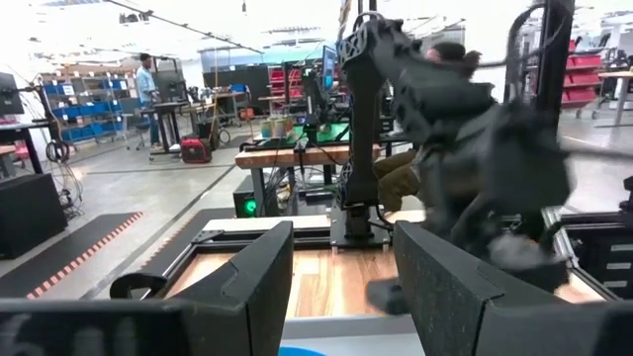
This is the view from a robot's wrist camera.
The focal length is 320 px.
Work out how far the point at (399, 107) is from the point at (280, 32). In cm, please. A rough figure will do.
540 cm
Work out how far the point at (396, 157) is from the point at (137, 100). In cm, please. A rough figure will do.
481 cm
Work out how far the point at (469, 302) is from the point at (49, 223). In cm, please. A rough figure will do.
371 cm
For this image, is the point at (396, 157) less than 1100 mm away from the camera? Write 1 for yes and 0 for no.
0
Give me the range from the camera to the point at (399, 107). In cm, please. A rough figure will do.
33 cm
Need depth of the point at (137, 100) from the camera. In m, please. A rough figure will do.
5.21 m
